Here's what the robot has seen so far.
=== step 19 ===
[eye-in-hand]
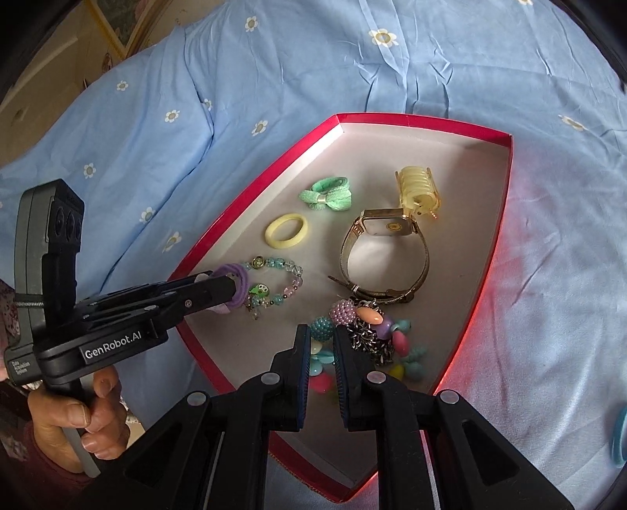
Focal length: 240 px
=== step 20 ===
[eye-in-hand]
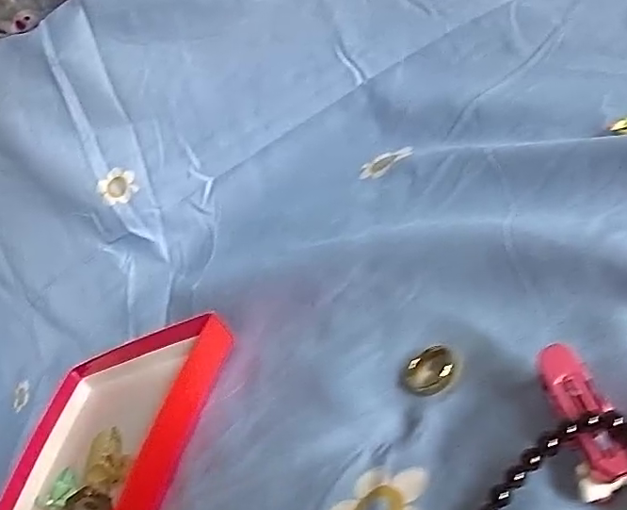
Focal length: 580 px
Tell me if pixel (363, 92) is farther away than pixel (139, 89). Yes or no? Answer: no
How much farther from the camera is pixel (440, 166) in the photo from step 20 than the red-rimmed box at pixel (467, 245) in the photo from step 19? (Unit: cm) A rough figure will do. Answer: 24 cm
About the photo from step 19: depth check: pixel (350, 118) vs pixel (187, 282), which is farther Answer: pixel (350, 118)
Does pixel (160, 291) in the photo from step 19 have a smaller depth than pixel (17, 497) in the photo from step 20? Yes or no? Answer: yes
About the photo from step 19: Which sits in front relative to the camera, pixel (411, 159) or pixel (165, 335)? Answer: pixel (165, 335)
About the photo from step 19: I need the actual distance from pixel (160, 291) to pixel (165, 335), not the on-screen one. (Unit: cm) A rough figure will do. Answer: 7 cm
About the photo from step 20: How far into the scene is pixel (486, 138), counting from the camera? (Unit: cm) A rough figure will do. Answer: 39 cm
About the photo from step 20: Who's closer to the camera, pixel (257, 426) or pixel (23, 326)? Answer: pixel (257, 426)
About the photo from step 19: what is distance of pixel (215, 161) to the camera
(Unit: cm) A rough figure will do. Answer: 49 cm
